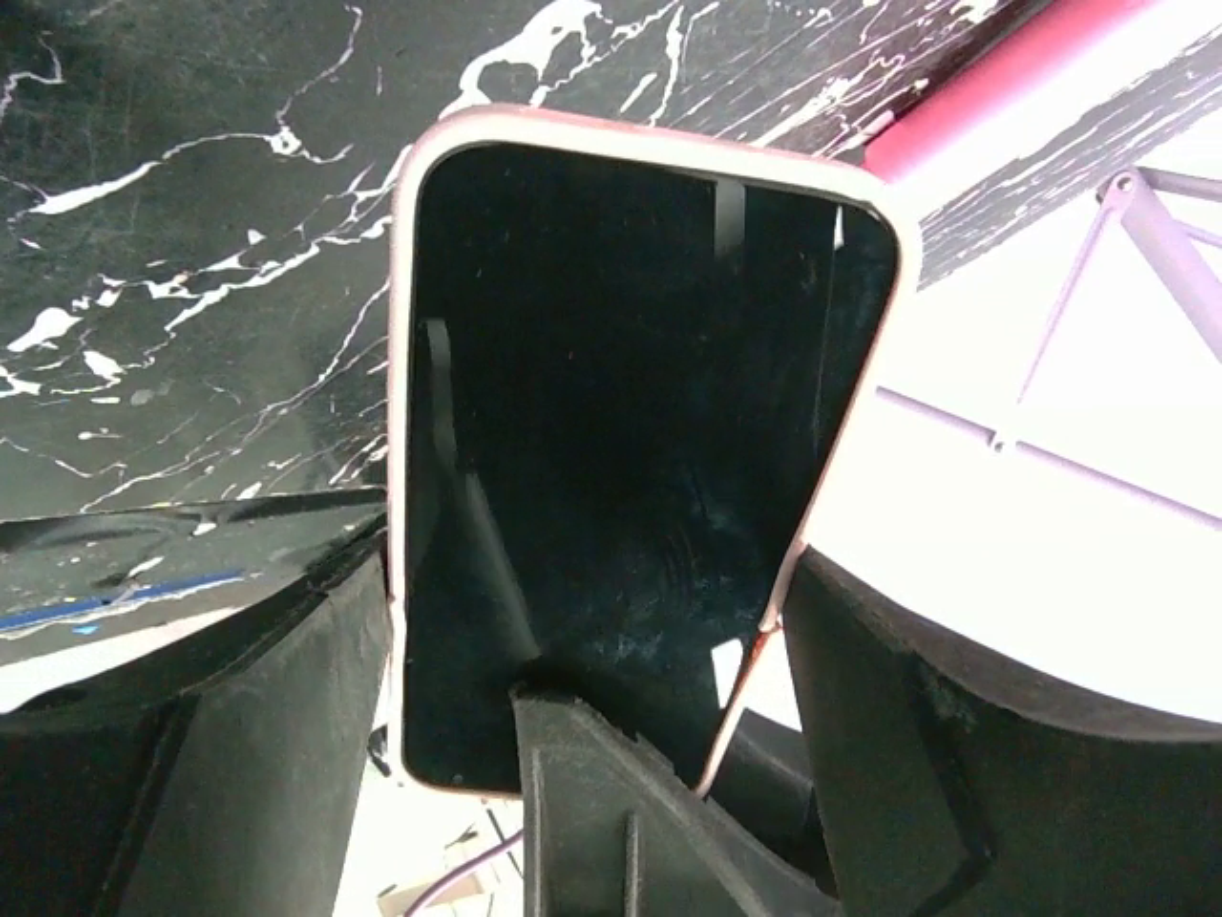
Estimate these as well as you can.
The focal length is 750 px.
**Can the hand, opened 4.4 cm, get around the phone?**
No.

